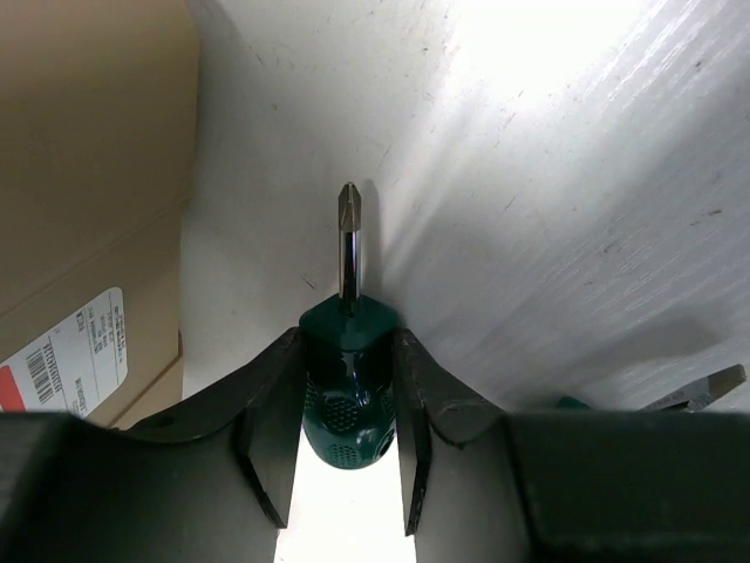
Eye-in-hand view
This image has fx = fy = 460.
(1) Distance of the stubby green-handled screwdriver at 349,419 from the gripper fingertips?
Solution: It's 2.7 cm.
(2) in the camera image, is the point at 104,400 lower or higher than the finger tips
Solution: The point at 104,400 is lower in the camera image.
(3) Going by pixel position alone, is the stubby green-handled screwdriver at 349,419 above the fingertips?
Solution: No.
